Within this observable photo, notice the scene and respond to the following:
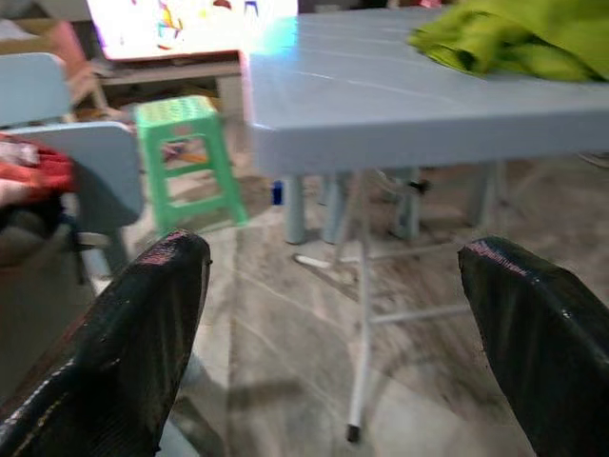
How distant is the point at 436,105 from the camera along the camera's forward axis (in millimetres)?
304

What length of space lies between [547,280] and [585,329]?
0.012 meters

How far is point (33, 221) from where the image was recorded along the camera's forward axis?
487 millimetres

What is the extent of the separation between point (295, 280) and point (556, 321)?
3.892 ft

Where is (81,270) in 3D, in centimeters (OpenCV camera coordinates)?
(-30.0, 6.1, 51.8)

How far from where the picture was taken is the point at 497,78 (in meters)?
0.349

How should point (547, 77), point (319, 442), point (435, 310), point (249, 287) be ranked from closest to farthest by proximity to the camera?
point (547, 77) → point (319, 442) → point (435, 310) → point (249, 287)

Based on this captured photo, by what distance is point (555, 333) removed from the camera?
0.219ft

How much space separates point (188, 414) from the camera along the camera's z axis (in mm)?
909

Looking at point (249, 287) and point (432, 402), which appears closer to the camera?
point (432, 402)

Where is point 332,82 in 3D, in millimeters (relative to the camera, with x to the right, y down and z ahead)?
(28, -138, 370)

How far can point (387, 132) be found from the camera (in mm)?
285

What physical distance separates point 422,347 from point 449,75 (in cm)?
79.7

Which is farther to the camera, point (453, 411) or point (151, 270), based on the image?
point (453, 411)

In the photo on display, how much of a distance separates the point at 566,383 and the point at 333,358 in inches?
39.10

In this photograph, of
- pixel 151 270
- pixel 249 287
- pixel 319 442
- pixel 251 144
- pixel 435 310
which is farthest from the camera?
pixel 249 287

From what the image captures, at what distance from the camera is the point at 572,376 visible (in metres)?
0.064

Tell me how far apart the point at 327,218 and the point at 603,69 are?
104.3cm

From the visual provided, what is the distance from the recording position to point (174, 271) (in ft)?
0.255

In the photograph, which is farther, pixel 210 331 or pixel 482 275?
pixel 210 331

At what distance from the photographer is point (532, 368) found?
0.074 m

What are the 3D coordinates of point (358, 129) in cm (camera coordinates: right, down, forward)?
(4.0, -7.0, 28.2)

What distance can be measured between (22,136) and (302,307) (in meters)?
0.801
